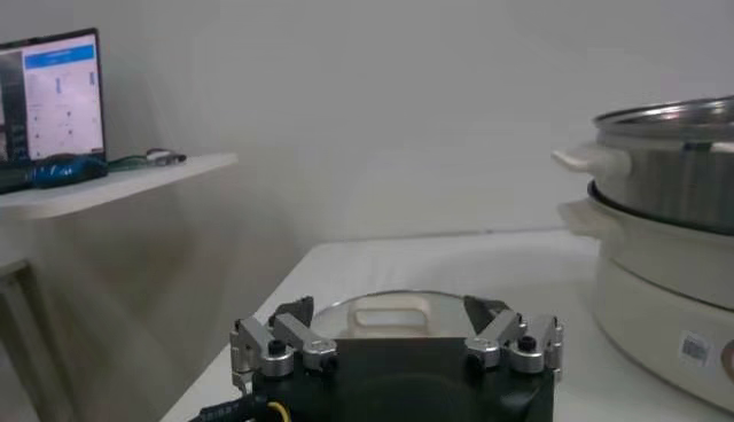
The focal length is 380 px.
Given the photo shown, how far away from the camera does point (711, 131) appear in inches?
9.71

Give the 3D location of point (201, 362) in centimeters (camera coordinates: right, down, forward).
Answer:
(-42.1, 36.9, 93.1)

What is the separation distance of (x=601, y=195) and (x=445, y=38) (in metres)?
0.415

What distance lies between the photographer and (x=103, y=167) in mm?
507

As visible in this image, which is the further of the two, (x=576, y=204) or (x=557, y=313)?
(x=557, y=313)

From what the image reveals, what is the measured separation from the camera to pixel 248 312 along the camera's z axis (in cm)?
86.7

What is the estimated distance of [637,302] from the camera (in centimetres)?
32.7

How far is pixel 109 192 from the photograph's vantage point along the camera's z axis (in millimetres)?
415

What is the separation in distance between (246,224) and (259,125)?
0.212 m

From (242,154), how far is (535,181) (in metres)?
0.572

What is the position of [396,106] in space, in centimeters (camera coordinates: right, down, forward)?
(4.7, -19.9, 69.2)

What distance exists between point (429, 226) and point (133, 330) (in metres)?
0.787

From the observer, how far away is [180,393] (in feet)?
3.183

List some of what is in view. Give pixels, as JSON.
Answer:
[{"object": "glass lid", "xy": [384, 312]}]

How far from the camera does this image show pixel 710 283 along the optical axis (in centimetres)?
27.0

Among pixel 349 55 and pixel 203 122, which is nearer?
pixel 349 55

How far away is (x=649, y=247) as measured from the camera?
0.996ft
